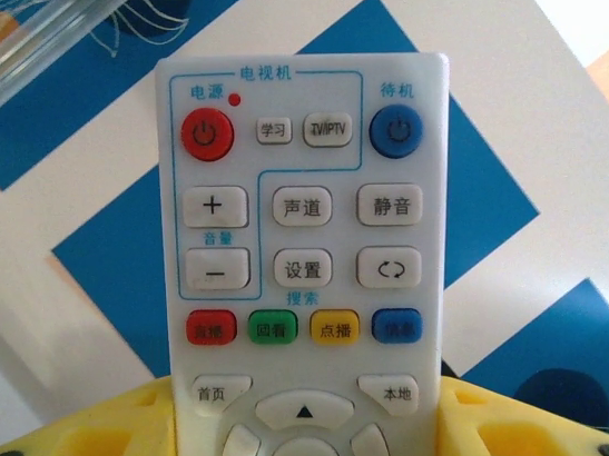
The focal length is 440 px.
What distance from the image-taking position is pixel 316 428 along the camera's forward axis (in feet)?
0.243

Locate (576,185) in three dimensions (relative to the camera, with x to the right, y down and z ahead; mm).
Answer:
(407, -64, 655)

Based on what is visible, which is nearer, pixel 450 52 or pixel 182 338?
pixel 182 338

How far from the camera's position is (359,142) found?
2.84 inches

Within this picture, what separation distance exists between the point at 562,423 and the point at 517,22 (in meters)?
0.719

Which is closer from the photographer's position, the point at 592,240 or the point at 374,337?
the point at 374,337

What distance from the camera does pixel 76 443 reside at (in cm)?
6.8

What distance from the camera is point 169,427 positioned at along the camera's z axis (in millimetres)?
71

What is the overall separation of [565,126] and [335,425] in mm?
718

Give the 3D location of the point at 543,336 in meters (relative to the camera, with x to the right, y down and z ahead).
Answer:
(0.365, 0.166, 0.662)

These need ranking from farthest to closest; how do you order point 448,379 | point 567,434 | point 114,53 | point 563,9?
point 563,9, point 114,53, point 448,379, point 567,434

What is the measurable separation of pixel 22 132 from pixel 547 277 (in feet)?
2.655

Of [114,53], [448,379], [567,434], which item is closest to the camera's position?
[567,434]

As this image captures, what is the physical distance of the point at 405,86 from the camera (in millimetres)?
72

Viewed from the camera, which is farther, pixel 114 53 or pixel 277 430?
pixel 114 53

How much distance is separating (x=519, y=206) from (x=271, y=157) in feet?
2.192

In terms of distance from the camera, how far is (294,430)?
2.91 inches

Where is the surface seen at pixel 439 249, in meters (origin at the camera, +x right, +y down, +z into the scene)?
(0.023, 0.004, 0.074)

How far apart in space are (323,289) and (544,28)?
73.7 cm

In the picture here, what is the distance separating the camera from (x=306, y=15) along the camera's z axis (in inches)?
25.16

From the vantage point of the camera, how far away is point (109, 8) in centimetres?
62.6

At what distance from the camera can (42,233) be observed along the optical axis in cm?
64.2
